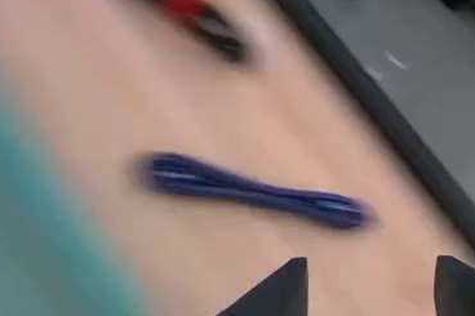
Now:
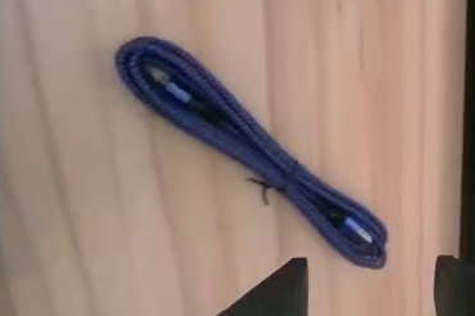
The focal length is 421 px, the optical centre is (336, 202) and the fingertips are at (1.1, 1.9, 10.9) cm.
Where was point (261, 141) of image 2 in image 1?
[242, 180]
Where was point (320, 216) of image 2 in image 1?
[299, 205]
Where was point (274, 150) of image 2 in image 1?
[255, 184]
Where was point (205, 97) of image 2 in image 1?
[201, 174]
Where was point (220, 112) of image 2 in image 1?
[212, 177]
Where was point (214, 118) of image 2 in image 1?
[210, 181]
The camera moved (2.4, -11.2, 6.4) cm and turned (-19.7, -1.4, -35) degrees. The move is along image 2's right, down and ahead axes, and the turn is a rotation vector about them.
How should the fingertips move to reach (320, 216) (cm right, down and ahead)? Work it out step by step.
Match in image 1: (299, 205)
Lens distortion: small
With the camera's turn undone = (299, 205) rotated by (19.7, 1.4, 35) degrees = (357, 43)
Shift in y = 43 - 216 = -173 px
Pixels from centre = 43 - 202 = -159 px
Depth = (focal length * move down - pixels from centre * move ahead) / shift = (421 * (-11.2) - (-159) * 6.4) / (-173) = (-4715.2 - (-1017.6)) / (-173) = -3697.6 / (-173) = 21.4 cm
Right of the camera = (x - centre x) * depth / focal length = (320 - 336) * 21.4 / 421 = -0.8 cm
Down from the camera = (y - centre y) * depth / focal length = (216 - 202) * 21.4 / 421 = 0.7 cm
Offset = (right, down, depth) - fingertips = (-0.8, 0.7, 21.4) - (1.1, 1.9, 10.9) = (-1.9, -1.2, 10.5) cm
Is that point where the fingertips would close? no
